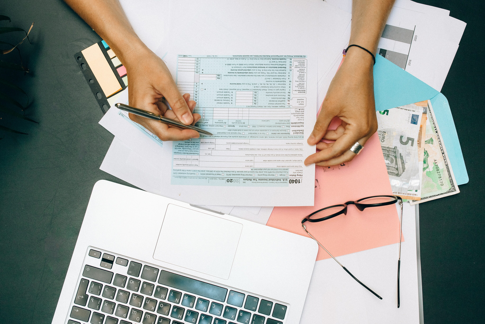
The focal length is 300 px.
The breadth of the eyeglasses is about 119 mm.
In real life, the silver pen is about 115 mm long.
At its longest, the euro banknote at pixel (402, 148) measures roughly 129 mm.
